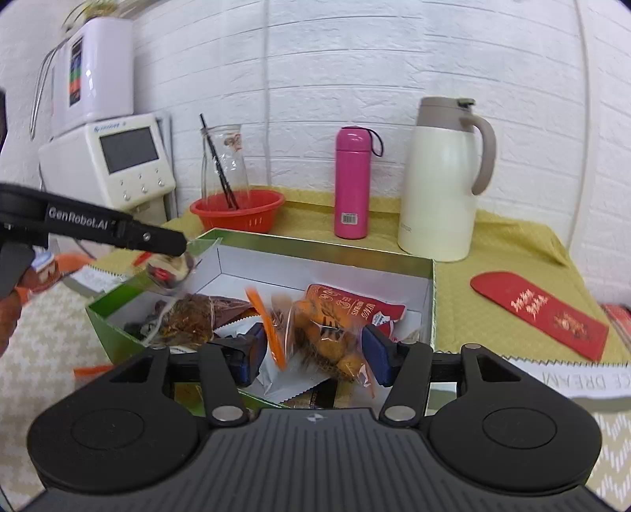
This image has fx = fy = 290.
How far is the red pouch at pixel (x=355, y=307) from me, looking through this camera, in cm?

27.5

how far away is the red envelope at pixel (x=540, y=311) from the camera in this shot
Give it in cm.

29.6

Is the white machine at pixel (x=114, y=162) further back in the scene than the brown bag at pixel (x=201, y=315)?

yes

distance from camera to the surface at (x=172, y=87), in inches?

23.9

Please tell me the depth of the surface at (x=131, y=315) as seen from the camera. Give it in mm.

257

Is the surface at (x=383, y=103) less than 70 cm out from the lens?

yes

